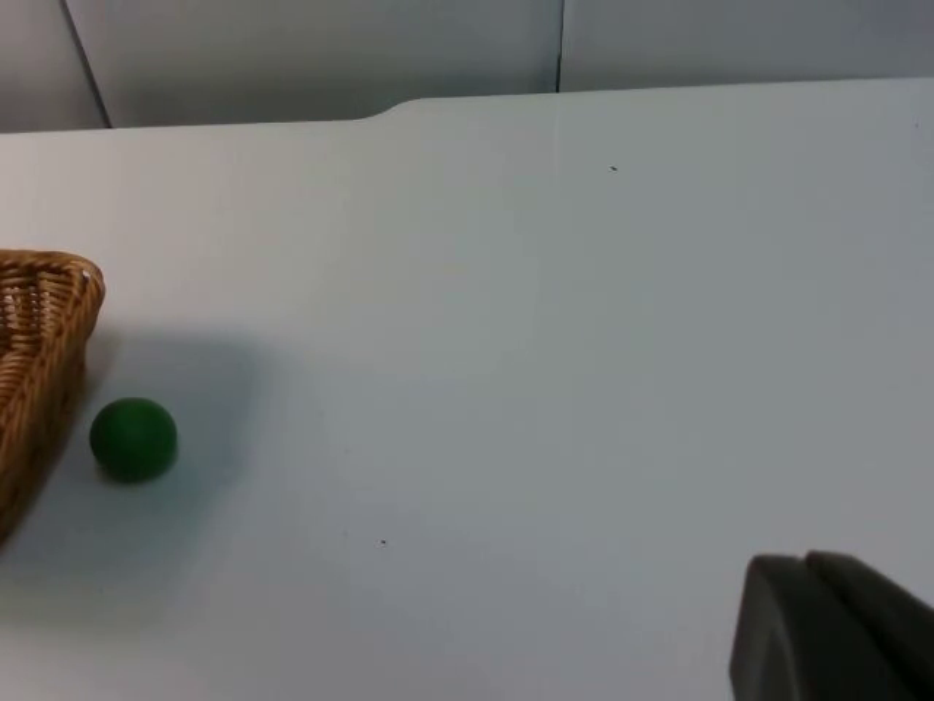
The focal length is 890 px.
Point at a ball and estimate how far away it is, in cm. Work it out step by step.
Pixel: (133, 440)
Endpoints: (133, 397), (133, 484)
Size in the image = 484 − 397 = 87 px
Physical size ≈ 4.7 cm
Depth = focal length × physical size ÷ size in the image = 890 × 4.7 ÷ 87 = 48.1 cm
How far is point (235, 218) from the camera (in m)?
0.662
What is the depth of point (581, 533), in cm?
45.9
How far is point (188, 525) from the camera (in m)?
0.470
